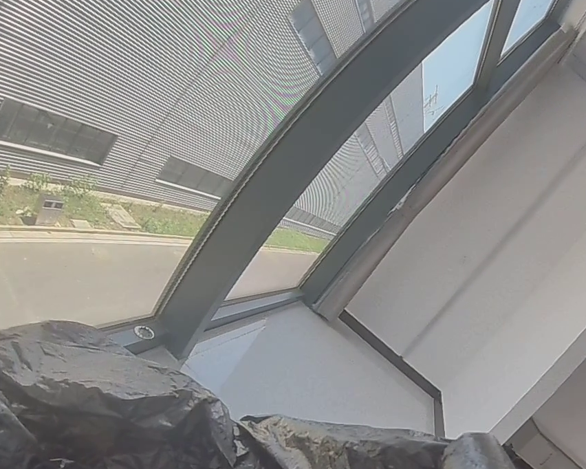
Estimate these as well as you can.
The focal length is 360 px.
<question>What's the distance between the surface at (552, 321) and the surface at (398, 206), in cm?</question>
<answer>134.0 cm</answer>
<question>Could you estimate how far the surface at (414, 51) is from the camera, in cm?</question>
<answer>108.2 cm</answer>
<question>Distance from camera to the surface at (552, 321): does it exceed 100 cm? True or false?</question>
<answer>true</answer>
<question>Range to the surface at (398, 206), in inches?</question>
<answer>99.3 in</answer>
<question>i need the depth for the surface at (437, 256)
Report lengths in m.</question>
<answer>2.586 m</answer>
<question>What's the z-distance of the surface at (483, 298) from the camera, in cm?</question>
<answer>240.5 cm</answer>
